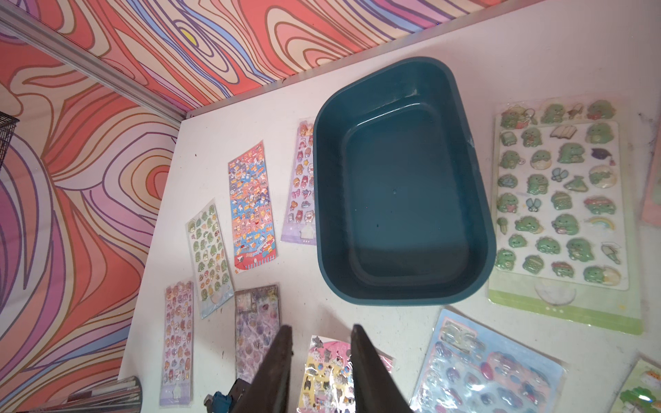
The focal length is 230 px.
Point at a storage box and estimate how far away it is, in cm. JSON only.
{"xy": [400, 186], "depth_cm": 30.3}
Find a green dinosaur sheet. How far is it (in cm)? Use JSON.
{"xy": [561, 200], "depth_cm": 22.2}
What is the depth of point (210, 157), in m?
0.540
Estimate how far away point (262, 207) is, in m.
0.421
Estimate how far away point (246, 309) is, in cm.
38.2
